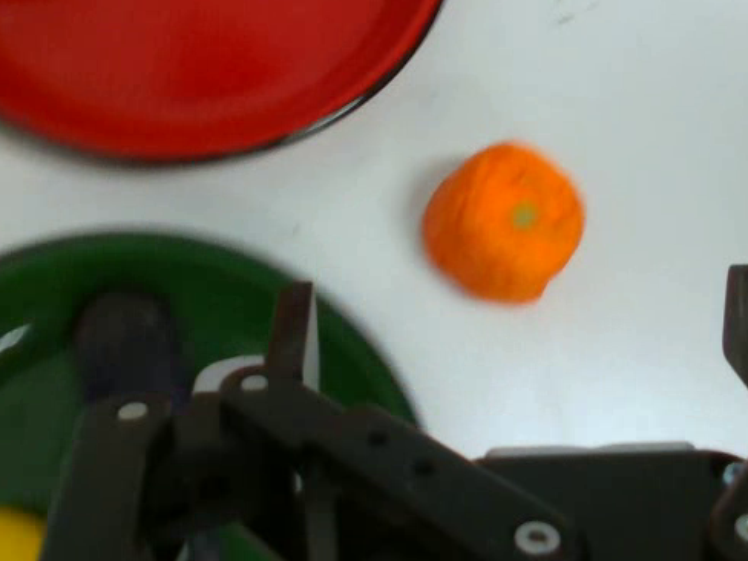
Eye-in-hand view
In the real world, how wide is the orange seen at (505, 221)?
approx. 5.3 cm
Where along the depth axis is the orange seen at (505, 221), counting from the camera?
approx. 33.6 cm
